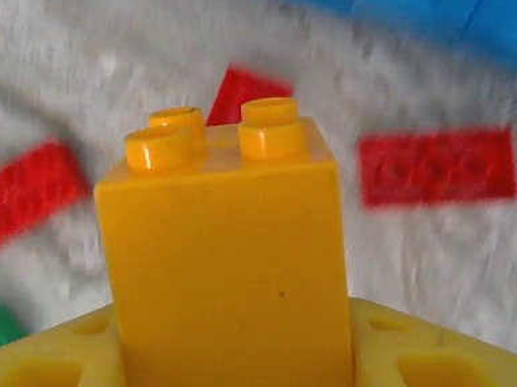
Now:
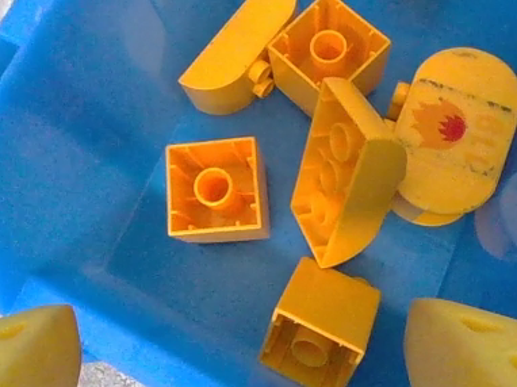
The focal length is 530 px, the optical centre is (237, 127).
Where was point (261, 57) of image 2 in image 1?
out of view
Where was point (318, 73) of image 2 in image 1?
out of view
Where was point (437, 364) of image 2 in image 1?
on the gripper
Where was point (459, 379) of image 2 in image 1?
on the gripper
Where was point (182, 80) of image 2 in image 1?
out of view
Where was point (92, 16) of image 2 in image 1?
out of view
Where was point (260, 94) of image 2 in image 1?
out of view
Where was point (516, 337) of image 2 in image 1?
on the gripper
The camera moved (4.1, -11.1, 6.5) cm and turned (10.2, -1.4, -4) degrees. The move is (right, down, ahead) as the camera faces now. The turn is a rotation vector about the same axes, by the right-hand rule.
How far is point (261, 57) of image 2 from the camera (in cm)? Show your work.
Same point in image 1: out of view, so can't triangulate
Estimated depth ≈ 20.7 cm
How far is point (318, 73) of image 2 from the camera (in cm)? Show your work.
Same point in image 1: out of view, so can't triangulate
Estimated depth ≈ 19.7 cm
